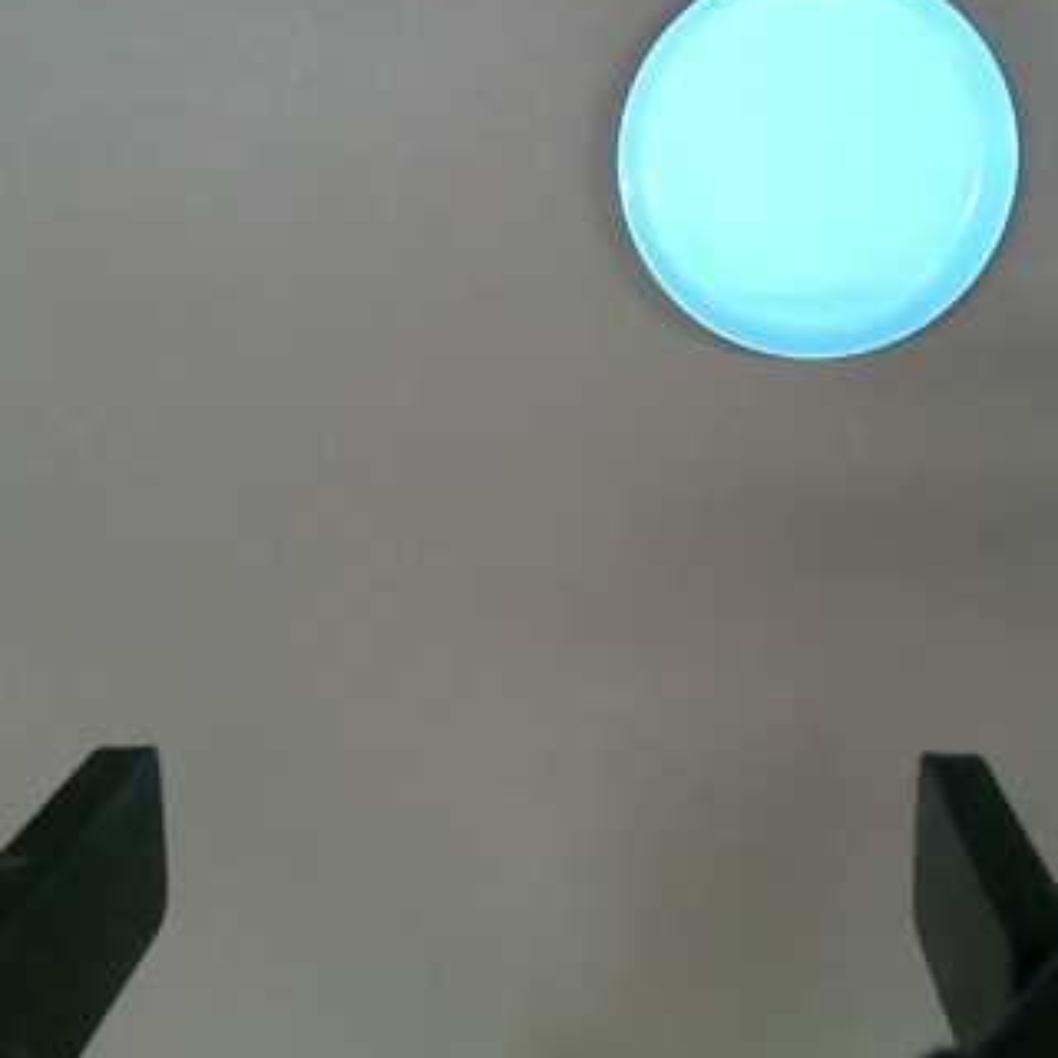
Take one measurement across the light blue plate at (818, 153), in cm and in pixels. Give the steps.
Real size ≈ 18.6 cm
Edge pixels: (619, 158), (1016, 158)
Size in the image = 1016 − 619 = 397 px
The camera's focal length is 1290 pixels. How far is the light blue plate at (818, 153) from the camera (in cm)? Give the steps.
Distance = focal length × real size / size in the image = 1290 × 18.6 / 397 = 60.4 cm
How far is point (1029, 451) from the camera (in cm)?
63.3
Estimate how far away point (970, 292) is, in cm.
62.3
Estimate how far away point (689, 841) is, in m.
0.669
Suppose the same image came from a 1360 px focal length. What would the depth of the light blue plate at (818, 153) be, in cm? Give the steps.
Distance = focal length × real size / size in the image = 1360 × 18.6 / 397 = 63.7 cm
